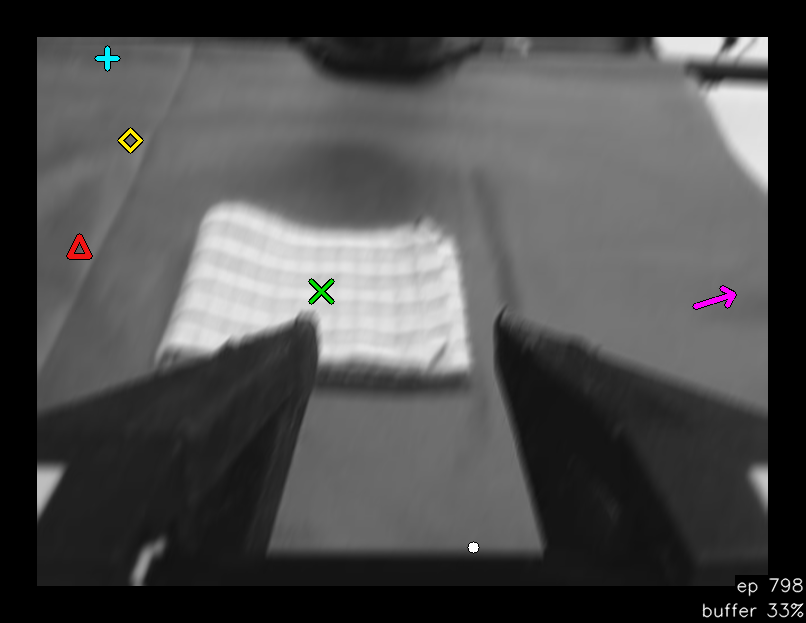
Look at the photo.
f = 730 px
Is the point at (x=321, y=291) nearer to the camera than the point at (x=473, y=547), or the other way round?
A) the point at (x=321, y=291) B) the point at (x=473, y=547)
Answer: B
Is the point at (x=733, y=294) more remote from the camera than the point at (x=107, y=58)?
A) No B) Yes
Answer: A
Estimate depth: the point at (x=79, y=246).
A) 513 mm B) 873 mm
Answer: A
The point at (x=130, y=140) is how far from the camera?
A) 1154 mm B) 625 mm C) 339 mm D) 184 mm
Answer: B
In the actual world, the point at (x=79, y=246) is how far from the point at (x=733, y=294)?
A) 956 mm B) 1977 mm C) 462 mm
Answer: C
